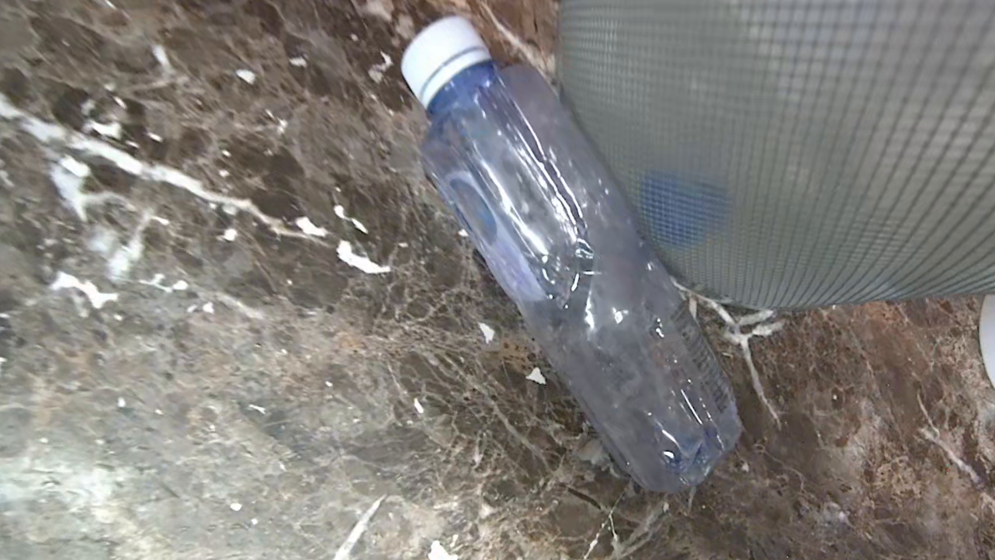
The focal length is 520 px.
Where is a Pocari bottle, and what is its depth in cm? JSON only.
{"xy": [513, 165], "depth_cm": 18.1}
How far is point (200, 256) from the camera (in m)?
0.198
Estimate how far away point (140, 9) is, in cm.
19.8
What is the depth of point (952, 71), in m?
0.088
